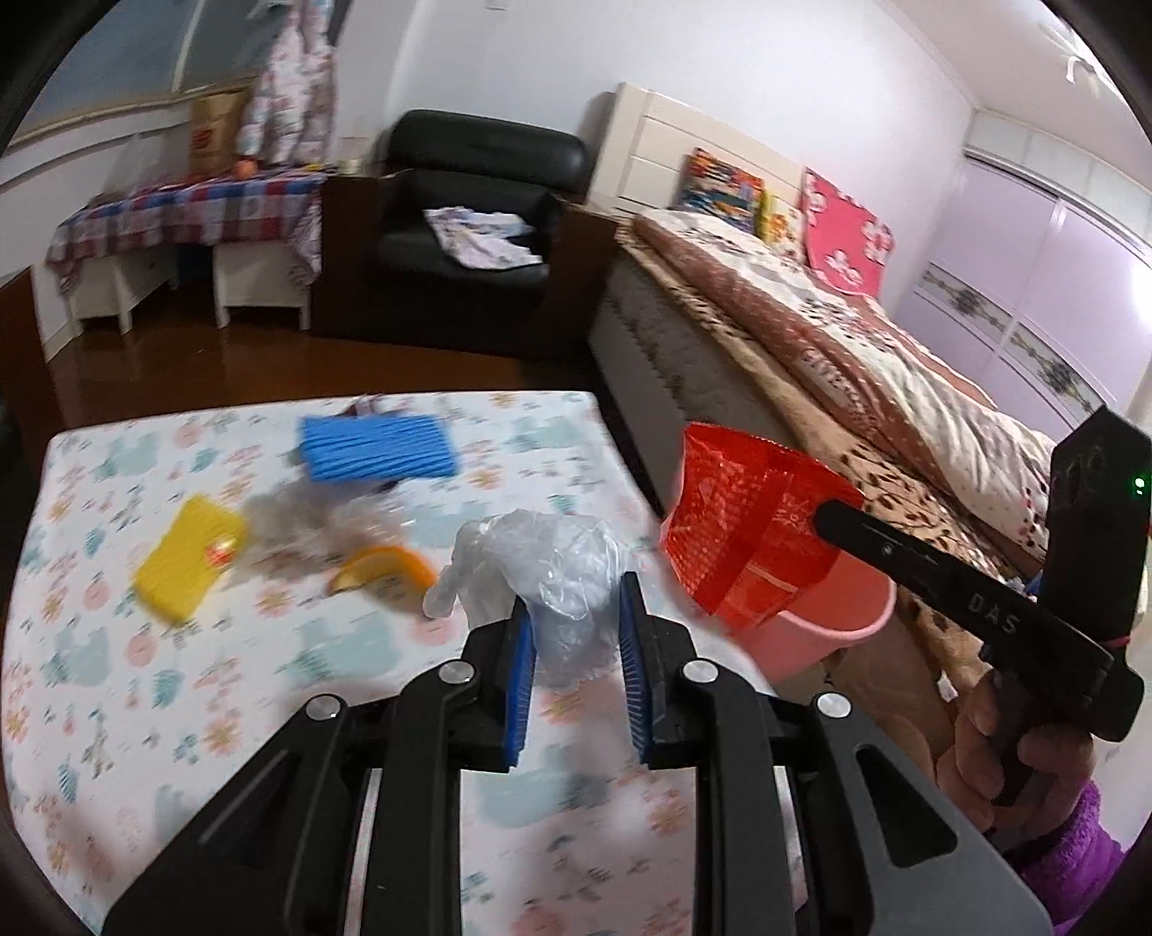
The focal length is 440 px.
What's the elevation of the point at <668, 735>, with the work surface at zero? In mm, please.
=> It's 153 mm up.
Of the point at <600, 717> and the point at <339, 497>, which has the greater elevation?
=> The point at <339, 497> is higher.
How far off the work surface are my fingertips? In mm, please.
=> The tips are 114 mm up.
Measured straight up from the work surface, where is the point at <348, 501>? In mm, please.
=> Its height is 42 mm.
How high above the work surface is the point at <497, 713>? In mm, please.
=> Its height is 142 mm.
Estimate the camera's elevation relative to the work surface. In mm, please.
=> It's 223 mm up.
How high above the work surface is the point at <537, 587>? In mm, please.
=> Its height is 130 mm.
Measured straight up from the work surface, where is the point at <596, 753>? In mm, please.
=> It's 0 mm up.
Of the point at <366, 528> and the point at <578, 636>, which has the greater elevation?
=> The point at <578, 636> is higher.
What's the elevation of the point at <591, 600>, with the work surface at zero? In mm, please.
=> It's 129 mm up.
